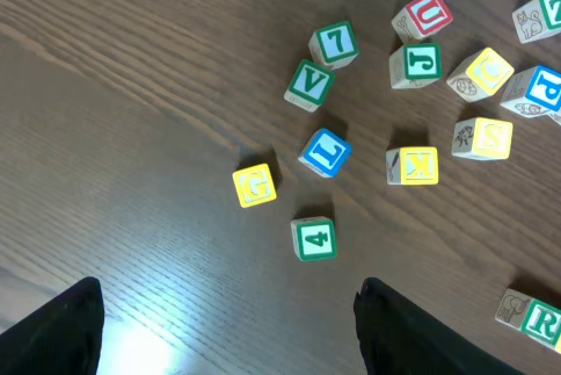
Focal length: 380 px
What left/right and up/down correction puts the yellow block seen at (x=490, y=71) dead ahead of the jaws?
right by 8.5 in and up by 0.3 in
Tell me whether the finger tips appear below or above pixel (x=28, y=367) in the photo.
above
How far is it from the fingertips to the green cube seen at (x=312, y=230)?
roughly 8.7 in
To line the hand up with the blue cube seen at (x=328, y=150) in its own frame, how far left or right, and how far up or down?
right by 3.3 in and down by 2.0 in
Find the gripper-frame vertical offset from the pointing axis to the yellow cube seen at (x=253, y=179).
down by 2.8 in
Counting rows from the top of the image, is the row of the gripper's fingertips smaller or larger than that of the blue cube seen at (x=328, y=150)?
larger
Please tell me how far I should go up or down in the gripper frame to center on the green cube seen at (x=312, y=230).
down by 4.3 in
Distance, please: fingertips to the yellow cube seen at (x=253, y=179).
roughly 8.4 in
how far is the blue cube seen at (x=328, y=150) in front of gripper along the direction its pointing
roughly 8.3 in
